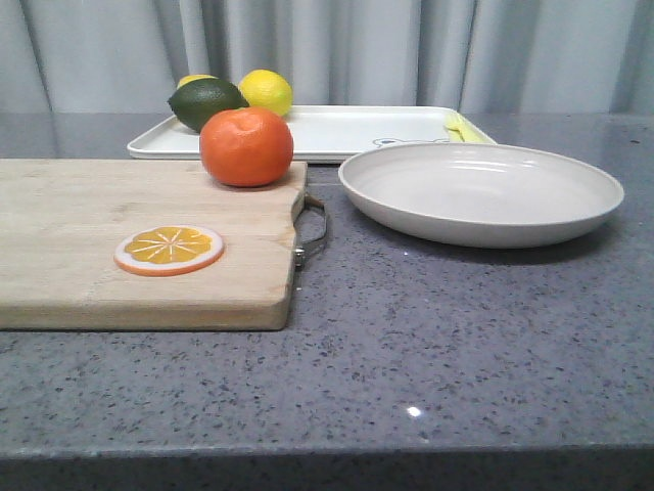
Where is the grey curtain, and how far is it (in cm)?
(476, 55), 73.3 cm
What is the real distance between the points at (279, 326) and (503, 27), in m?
0.668
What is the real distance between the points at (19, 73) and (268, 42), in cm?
36.2
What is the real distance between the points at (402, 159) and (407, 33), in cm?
34.8
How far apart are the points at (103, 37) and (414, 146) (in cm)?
51.2
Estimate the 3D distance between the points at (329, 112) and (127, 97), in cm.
30.4
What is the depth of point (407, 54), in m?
0.725
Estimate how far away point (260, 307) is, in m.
0.232
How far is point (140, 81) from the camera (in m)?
0.737
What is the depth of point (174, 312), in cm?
23.1
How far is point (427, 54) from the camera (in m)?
0.769
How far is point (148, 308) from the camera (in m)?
0.232
